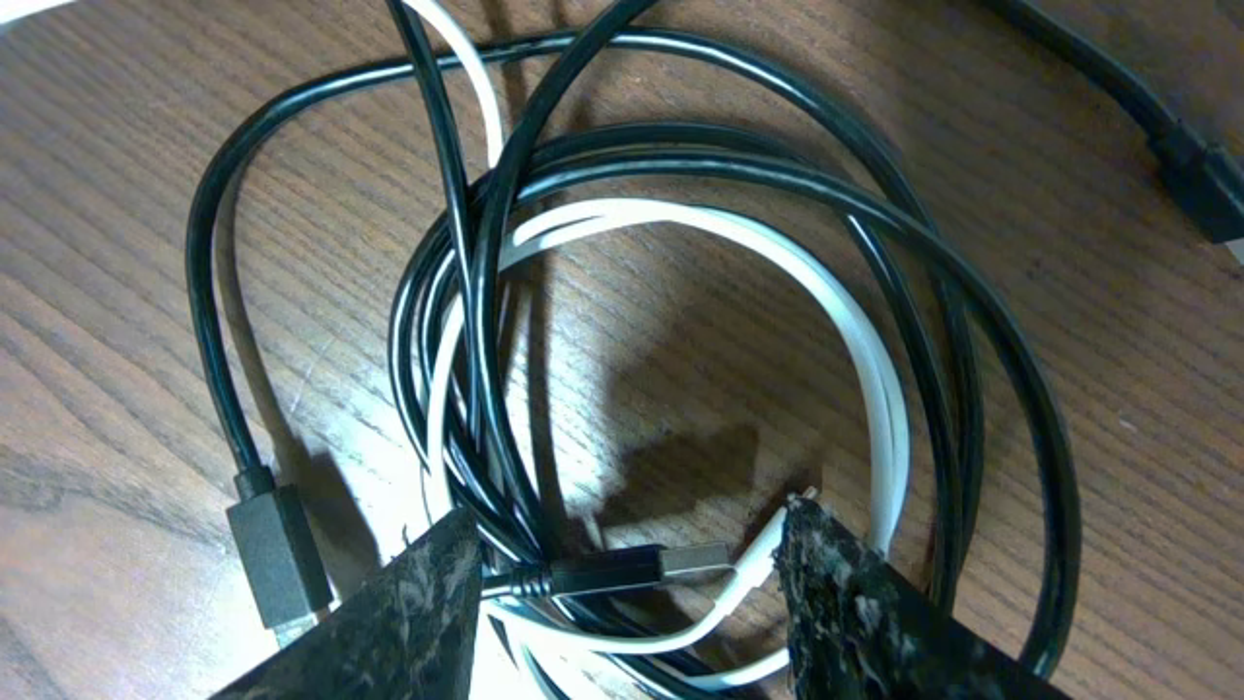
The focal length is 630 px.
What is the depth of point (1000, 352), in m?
0.121
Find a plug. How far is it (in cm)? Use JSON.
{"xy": [278, 553], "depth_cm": 13.2}
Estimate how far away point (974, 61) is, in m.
0.126
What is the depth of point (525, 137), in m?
0.120
